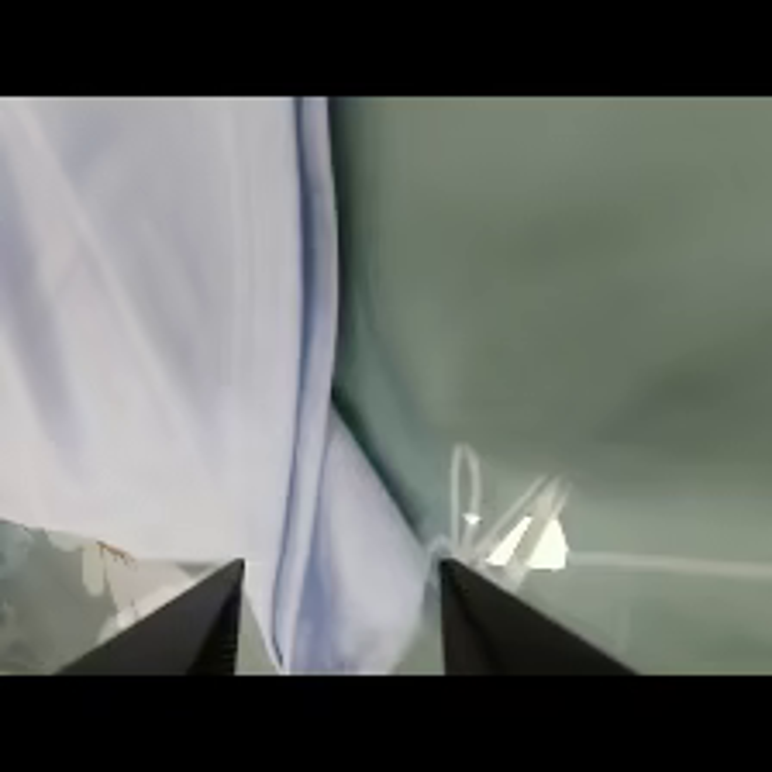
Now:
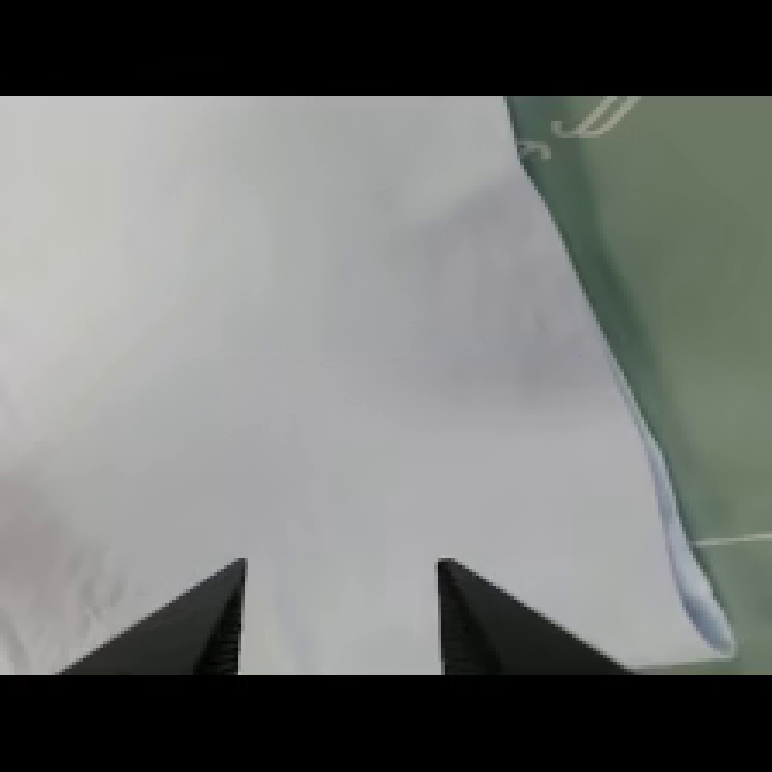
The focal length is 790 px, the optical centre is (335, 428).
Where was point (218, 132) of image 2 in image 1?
out of view
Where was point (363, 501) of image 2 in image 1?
[239, 459]
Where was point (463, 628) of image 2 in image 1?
on the gripper
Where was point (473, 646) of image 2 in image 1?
on the gripper
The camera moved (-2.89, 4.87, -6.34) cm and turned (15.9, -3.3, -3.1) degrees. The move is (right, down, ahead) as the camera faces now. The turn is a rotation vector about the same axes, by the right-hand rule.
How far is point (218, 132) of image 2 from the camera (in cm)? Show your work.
Same point in image 1: out of view, so can't triangulate
Estimated depth ≈ 30.8 cm
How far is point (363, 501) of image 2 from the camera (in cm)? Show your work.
Same point in image 1: (239, 459)
Lens distortion: small
With the camera's turn undone = (239, 459) rotated by (-15.9, 3.3, 3.1) degrees = (274, 682)
Parallax in y = 682 − 501 = 181 px
Pixels from centre = 682 − 428 = 254 px
Depth = (focal length × move down − pixels from centre × move ahead) / parallax = (790 × 4.87 − 254 × (-6.34)) / 181 = (3847.3 − (-1610.36)) / 181 = 5457.66 / 181 = 30.2 cm
